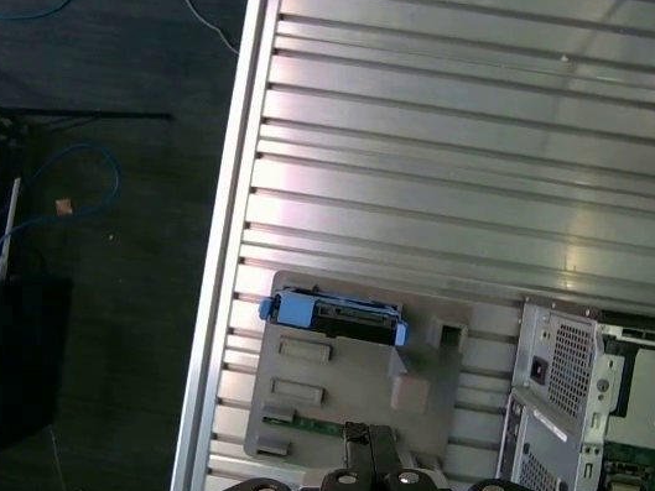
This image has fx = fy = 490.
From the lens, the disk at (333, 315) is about 39cm away.
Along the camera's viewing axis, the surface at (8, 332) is 119cm out.
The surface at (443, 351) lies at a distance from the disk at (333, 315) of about 20cm.
